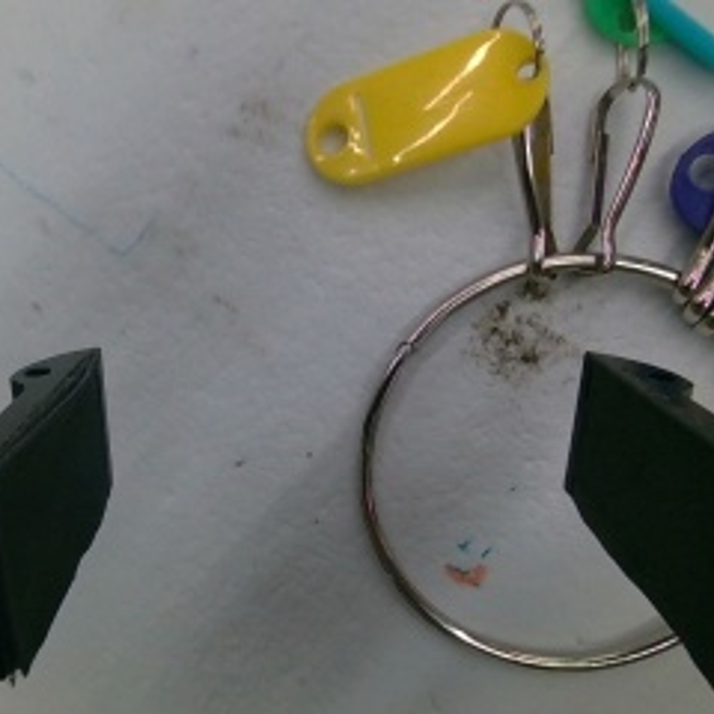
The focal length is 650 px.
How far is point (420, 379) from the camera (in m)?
0.14
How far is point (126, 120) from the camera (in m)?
0.14
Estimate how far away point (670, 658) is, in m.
0.14
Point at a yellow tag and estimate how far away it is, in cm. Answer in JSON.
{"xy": [444, 102], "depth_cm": 12.7}
